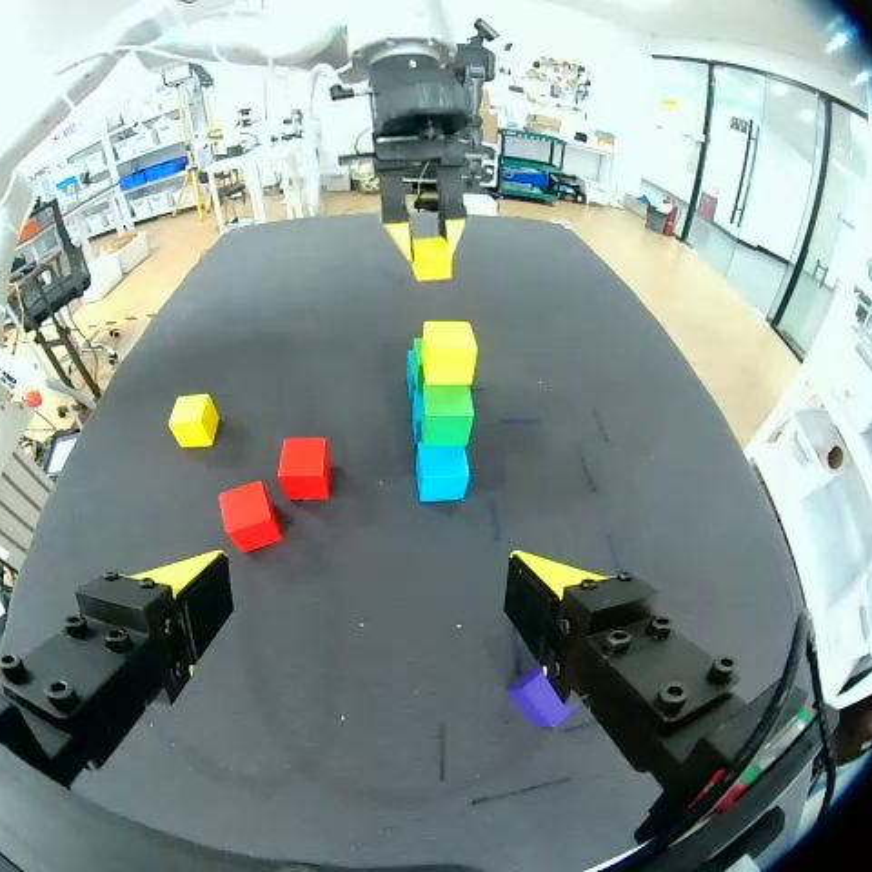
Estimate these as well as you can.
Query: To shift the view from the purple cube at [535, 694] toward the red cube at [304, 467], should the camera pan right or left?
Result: left
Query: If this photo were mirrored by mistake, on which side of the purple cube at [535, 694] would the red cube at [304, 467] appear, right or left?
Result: right
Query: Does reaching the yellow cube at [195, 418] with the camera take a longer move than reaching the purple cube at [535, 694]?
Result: yes
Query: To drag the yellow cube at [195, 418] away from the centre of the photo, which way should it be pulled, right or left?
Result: left
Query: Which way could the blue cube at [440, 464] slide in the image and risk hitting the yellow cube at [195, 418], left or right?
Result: left
